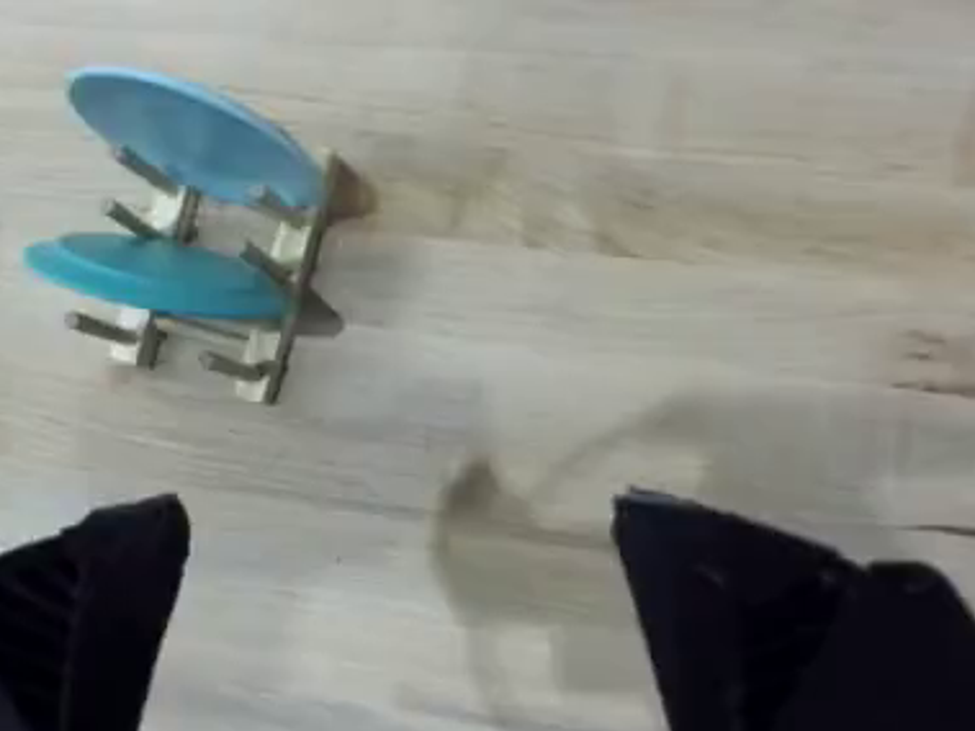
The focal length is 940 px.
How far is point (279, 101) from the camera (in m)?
0.468
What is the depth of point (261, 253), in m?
0.428
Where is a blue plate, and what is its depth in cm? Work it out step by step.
Pixel: (214, 145)
Opposite edges: (73, 80), (318, 194)
Size in pixels = √((318 - 73)² + (194 - 80)²) = 270 px
True size ≈ 10.7 cm
Distance from the camera = focal length × true size / size in pixels = 940 × 10.7 / 270 = 37.3 cm
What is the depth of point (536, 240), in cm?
44.3
